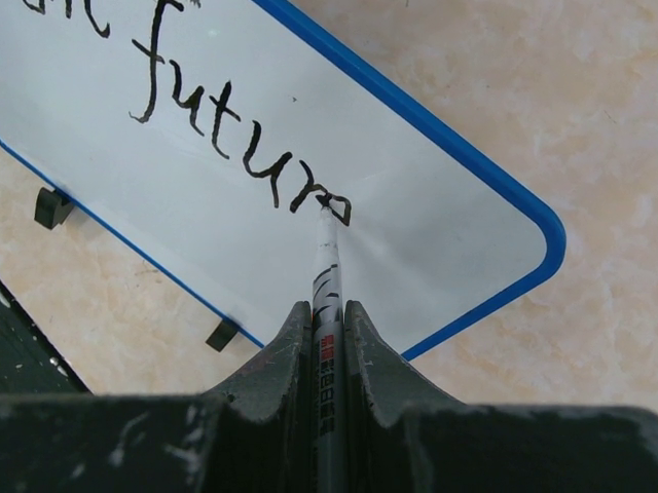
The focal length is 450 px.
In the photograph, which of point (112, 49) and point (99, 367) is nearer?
point (112, 49)

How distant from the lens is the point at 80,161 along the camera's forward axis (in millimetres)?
267

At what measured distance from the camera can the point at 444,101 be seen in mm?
320

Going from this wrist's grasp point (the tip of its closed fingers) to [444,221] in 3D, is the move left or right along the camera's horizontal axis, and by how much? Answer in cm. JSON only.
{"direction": "right", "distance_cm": 4.1}

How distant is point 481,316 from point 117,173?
0.21m

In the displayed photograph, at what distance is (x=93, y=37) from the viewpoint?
0.19m

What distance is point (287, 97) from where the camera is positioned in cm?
16.2

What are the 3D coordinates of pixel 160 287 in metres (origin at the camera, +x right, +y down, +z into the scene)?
(-0.123, 0.030, 0.331)

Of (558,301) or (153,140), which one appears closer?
(153,140)

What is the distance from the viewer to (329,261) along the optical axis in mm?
157

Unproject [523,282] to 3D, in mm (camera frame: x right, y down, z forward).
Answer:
(72, 13, 161)

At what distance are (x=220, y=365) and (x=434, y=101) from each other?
0.25 meters

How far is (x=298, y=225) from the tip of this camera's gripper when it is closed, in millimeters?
66

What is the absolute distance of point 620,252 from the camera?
1.061 feet

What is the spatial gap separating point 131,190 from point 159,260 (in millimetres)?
56

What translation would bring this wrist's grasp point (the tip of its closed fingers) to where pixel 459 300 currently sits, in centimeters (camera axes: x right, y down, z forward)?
(5.3, 0.1, 3.5)

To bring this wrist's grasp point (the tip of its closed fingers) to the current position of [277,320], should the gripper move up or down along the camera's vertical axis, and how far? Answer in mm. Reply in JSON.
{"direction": "down", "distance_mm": 24}

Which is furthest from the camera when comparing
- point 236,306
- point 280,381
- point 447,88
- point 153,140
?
point 447,88

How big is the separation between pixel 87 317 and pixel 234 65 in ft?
0.82

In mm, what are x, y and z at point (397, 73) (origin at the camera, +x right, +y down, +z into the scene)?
(50, -125, 320)

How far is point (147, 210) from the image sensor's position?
26.5 centimetres

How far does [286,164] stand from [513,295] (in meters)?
0.10

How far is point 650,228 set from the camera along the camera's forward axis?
12.67 inches

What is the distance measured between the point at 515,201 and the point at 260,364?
0.10 m

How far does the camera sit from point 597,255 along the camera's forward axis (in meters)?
0.32

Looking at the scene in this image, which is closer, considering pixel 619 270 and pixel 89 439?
pixel 89 439

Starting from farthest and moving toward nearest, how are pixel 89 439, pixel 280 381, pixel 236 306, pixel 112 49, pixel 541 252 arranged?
pixel 236 306 > pixel 112 49 > pixel 541 252 > pixel 280 381 > pixel 89 439
